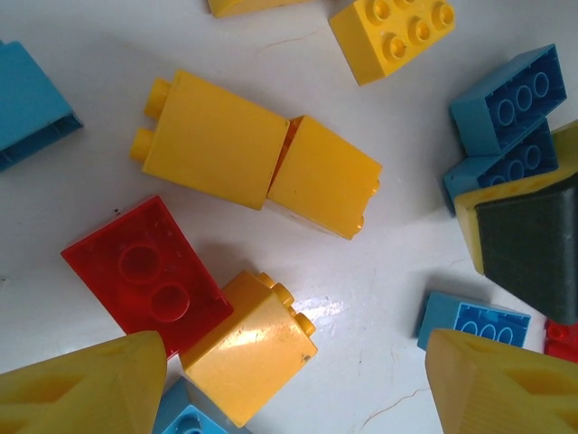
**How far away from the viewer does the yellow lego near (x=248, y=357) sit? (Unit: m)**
0.120 m, roughly.

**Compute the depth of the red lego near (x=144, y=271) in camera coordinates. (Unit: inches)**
It's 4.4 in away.

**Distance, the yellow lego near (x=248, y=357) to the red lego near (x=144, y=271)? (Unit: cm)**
4.5 cm or so.

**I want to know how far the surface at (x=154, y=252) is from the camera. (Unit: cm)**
Around 11.2 cm.

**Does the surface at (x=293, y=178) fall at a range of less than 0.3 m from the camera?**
yes

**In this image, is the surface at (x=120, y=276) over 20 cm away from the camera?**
no

